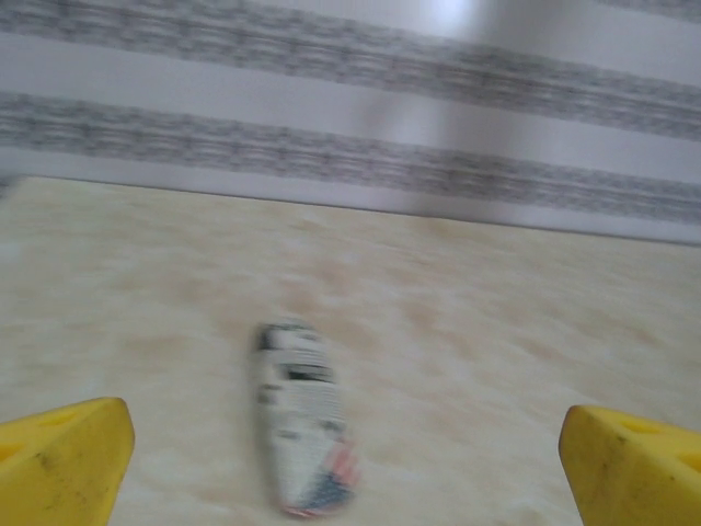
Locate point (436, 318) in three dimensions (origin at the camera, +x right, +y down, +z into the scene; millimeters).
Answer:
(103, 57, 474)

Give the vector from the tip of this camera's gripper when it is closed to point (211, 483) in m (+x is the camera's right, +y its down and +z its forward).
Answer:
(-0.093, 0.118, 0.206)

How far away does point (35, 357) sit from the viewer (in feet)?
1.150

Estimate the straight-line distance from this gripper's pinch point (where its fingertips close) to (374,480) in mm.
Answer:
261

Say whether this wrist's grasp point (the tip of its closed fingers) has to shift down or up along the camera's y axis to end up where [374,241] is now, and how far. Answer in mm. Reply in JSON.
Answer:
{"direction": "up", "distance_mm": 67}

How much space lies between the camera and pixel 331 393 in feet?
1.111

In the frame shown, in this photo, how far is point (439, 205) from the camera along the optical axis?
0.641m

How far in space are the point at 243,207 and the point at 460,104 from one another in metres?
0.313

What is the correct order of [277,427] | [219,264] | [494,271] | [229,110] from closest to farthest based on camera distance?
1. [277,427]
2. [219,264]
3. [229,110]
4. [494,271]

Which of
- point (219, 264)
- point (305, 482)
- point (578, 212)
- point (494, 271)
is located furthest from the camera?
point (578, 212)

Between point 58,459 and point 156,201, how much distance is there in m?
0.530

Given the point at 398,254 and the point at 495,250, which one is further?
the point at 495,250

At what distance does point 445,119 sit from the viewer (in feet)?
1.845

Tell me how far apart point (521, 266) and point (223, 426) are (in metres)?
0.435

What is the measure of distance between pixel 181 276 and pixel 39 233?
0.551ft

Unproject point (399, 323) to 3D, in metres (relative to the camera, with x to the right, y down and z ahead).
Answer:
(0.059, 0.060, 0.456)

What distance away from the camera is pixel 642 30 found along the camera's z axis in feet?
1.695

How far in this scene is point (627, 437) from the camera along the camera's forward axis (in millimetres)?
75

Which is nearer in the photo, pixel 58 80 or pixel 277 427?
pixel 277 427

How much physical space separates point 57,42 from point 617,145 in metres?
0.719

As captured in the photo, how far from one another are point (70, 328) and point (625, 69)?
2.287 feet

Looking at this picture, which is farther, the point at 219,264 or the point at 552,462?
the point at 219,264

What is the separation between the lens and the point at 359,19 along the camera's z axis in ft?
1.568

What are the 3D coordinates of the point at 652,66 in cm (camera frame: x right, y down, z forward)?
(39.6, -25.7, 54.6)

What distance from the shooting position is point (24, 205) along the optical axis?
0.500 metres

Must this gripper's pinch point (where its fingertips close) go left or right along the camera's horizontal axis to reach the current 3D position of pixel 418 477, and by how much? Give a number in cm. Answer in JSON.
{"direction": "right", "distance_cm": 5.7}

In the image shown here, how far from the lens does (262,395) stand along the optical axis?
33.6 cm
